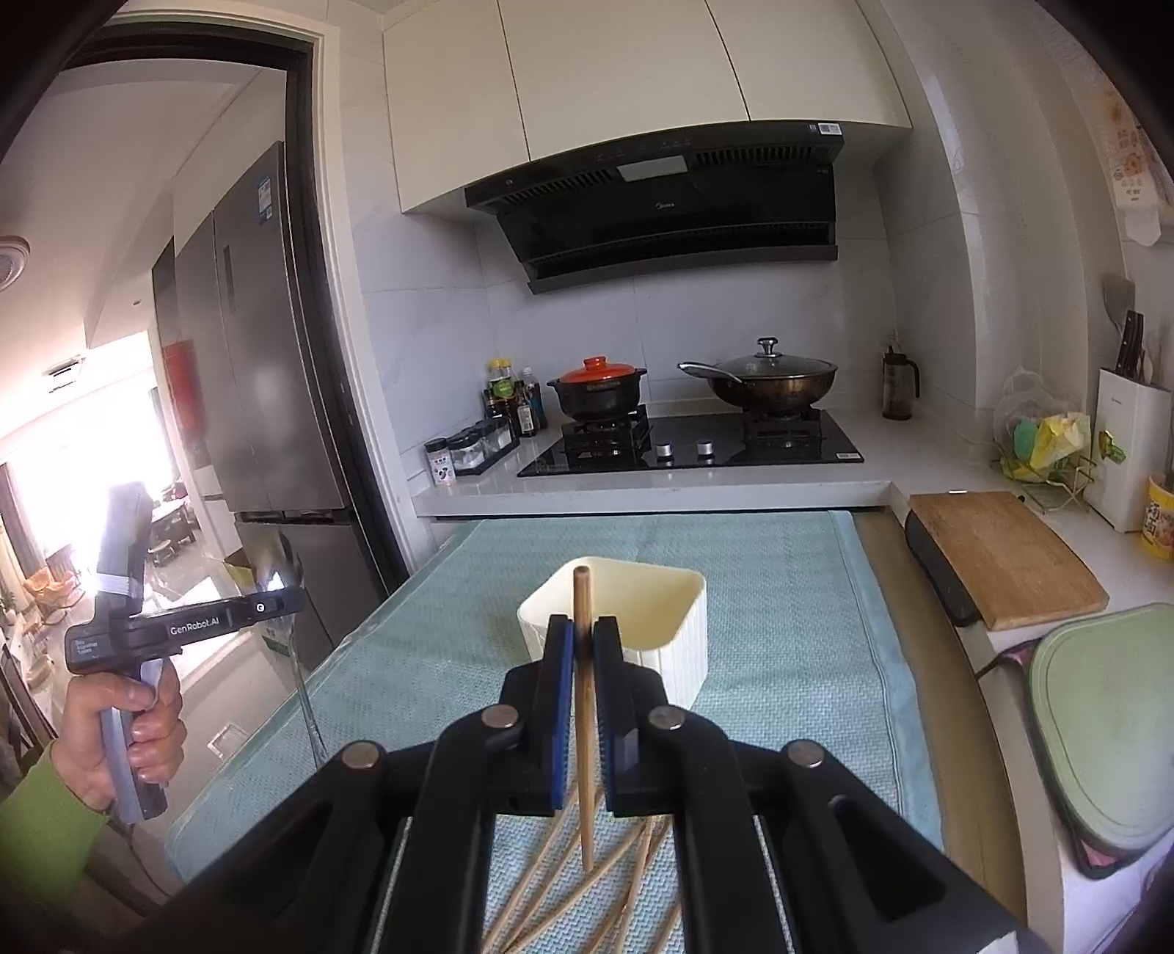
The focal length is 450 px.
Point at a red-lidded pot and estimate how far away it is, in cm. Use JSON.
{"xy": [601, 389], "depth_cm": 104.8}
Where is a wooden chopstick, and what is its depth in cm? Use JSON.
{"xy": [605, 866], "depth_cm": 27.8}
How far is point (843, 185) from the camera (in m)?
0.878
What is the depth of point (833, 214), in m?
0.829
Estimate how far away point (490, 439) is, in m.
1.204
